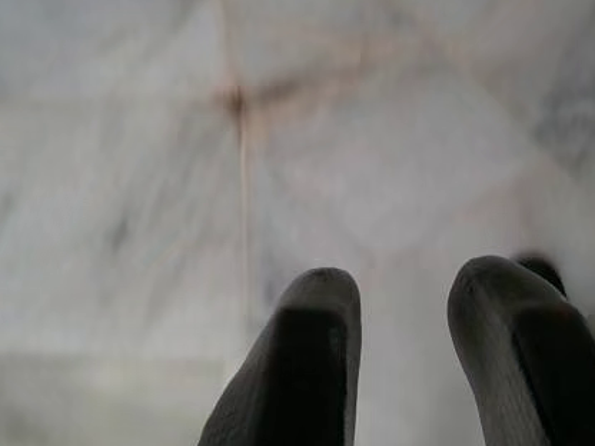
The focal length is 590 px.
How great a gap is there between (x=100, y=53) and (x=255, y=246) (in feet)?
1.139

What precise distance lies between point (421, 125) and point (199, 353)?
15.38 inches

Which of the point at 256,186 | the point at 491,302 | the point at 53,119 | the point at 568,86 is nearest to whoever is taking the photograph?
the point at 491,302

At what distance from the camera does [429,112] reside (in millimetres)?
678

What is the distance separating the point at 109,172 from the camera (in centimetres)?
78.9

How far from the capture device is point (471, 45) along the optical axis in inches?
26.36

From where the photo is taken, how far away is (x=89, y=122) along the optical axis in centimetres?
81.4

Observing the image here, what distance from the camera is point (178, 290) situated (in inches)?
29.42

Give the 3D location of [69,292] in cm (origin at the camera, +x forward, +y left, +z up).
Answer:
(79.2, 29.5, -9.2)

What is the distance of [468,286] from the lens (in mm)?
95

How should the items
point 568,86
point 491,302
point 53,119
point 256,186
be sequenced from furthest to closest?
1. point 53,119
2. point 256,186
3. point 568,86
4. point 491,302

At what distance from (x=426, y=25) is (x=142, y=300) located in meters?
0.489

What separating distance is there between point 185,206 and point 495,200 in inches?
14.99

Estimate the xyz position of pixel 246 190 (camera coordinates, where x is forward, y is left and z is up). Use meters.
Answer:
(0.731, 0.061, 0.039)

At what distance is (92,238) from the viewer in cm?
78.7

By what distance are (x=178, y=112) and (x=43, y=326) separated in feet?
1.099

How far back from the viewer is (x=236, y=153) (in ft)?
2.416

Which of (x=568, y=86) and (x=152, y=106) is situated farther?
(x=152, y=106)

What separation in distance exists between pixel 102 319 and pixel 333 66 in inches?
17.12

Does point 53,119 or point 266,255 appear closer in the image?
point 266,255

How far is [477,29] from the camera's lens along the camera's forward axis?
2.194ft

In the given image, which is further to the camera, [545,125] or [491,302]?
[545,125]

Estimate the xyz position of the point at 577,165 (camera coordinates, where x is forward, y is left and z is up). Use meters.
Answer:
(0.634, -0.319, 0.066)
